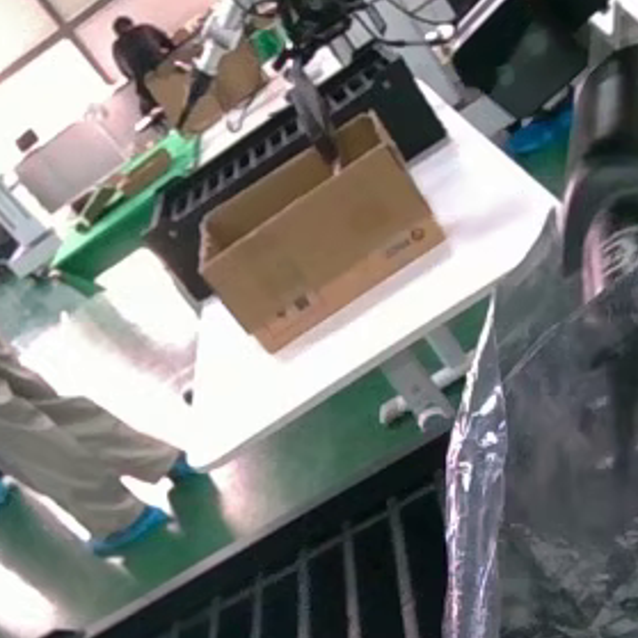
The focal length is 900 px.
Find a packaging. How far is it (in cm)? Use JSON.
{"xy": [307, 238], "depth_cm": 122.0}
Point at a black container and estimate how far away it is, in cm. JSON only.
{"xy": [378, 83], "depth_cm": 155.6}
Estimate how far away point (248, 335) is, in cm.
140.3
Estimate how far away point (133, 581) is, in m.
2.584
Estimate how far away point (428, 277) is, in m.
1.193
